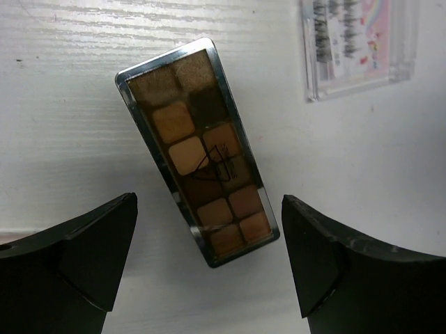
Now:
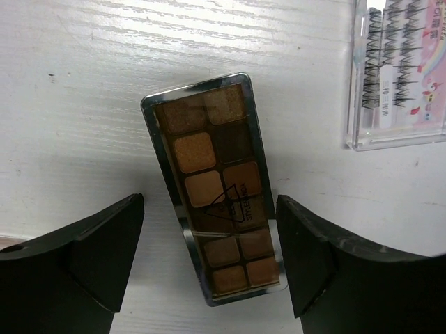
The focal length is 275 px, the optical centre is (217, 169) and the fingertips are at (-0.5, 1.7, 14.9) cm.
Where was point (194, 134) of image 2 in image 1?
[170, 104]
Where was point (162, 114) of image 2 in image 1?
[137, 89]
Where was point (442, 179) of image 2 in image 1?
[395, 120]
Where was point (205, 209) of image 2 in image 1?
[193, 175]
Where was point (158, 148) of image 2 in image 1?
[139, 121]
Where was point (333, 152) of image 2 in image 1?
[298, 106]
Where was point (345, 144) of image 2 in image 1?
[308, 98]
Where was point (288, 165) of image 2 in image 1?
[260, 124]
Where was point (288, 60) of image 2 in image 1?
[245, 24]
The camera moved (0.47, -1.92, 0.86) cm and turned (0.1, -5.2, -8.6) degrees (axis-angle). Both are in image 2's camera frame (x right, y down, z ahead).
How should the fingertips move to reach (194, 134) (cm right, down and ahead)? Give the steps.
Same point in image 1: (170, 104)
Lens distortion: small
With the camera's turn undone = (170, 104) rotated by (-0.1, 5.2, 8.6) degrees = (205, 101)
Shift in y = 101 − 134 = -33 px
Pixels from centre = 101 − 169 = -68 px
Depth = (focal length × move down − pixels from centre × move ahead) / shift = (275 × (-1.92) − (-68) × 0.86) / (-33) = (-528 − (-58.48)) / (-33) = -469.52 / (-33) = 14.2 cm
Right of the camera = (x − centre x) × depth / focal length = (194 − 217) × 14.2 / 275 = -1.2 cm
Down from the camera = (y − centre y) × depth / focal length = (134 − 169) × 14.2 / 275 = -1.8 cm
Offset = (right, down, depth) − fingertips = (-1.2, -1.8, 14.2) − (-0.5, 1.7, 14.9) = (-0.7, -3.5, -0.7) cm
Would the fingertips close on that exact spot? no
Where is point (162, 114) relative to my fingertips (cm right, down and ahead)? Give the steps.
Same point in image 1: (137, 89)
Lens distortion: small
With the camera's turn undone = (137, 89) rotated by (-0.1, 5.2, 8.6) degrees = (176, 82)
Shift in y = 82 − 114 = -32 px
Pixels from centre = 82 − 169 = -87 px
Depth = (focal length × move down − pixels from centre × move ahead) / shift = (275 × (-1.92) − (-87) × 0.86) / (-32) = (-528 − (-74.82)) / (-32) = -453.18 / (-32) = 14.2 cm
Right of the camera = (x − centre x) × depth / focal length = (162 − 217) × 14.2 / 275 = -2.8 cm
Down from the camera = (y − centre y) × depth / focal length = (114 − 169) × 14.2 / 275 = -2.8 cm
Offset = (right, down, depth) − fingertips = (-2.8, -2.8, 14.2) − (-0.5, 1.7, 14.9) = (-2.3, -4.5, -0.7) cm
Would the fingertips close on that exact spot? no
